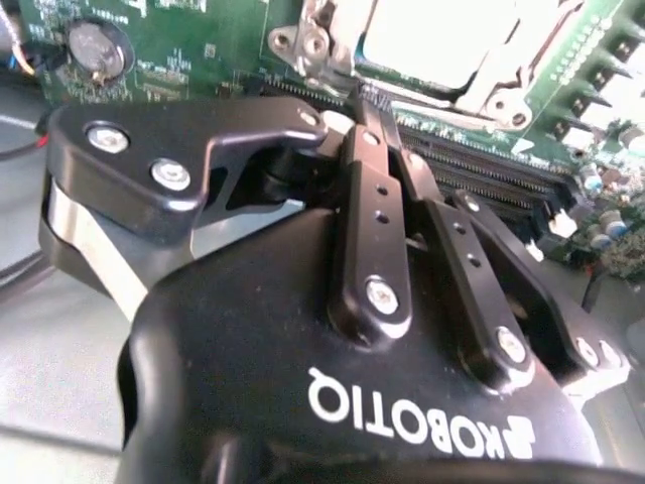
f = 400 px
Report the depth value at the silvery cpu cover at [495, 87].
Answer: ~14.0cm.
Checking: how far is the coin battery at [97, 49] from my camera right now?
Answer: ~14.7cm.
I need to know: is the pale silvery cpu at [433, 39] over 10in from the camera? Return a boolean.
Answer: False
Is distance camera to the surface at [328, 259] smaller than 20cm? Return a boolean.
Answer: True
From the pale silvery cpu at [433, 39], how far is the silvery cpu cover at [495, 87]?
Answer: ~3.0cm.
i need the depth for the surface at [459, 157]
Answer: ~16.6cm.
